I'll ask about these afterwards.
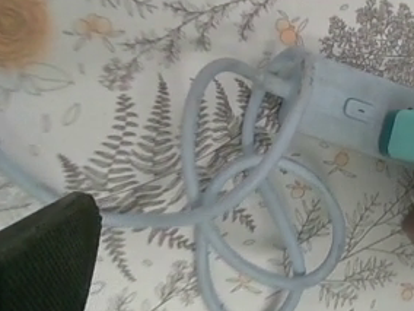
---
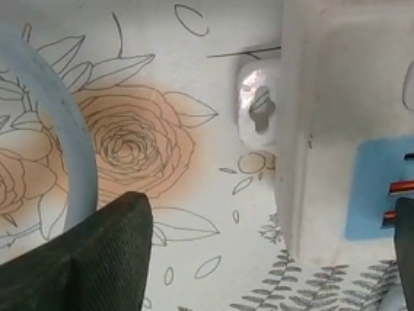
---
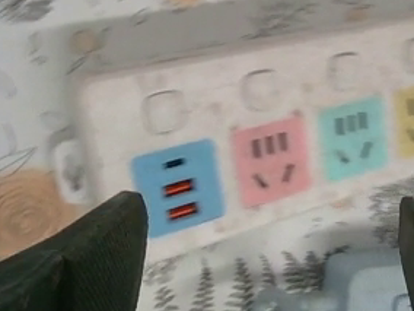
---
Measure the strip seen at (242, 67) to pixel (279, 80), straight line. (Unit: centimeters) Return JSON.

{"answer_cm": 1.7}

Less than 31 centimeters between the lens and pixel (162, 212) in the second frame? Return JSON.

{"answer": true}

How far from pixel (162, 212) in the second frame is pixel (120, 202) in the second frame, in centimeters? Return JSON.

{"answer_cm": 4.3}

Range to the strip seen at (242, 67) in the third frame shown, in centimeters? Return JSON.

{"answer_cm": 23.0}

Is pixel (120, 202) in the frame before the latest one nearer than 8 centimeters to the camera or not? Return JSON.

{"answer": false}

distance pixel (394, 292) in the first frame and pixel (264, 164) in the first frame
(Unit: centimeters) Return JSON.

{"answer_cm": 13.1}

